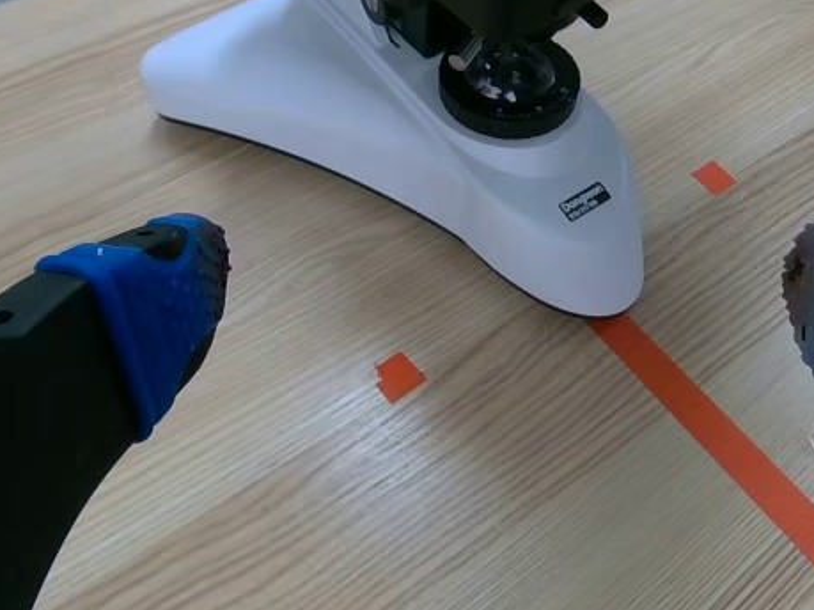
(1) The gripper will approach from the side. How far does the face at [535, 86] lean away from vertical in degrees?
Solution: 66°
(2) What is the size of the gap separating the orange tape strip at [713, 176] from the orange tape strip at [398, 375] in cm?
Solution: 19.9 centimeters
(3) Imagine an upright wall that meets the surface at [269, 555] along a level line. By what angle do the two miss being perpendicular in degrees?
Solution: 0°
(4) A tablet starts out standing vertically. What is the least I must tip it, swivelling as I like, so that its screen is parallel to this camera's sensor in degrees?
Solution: 59°
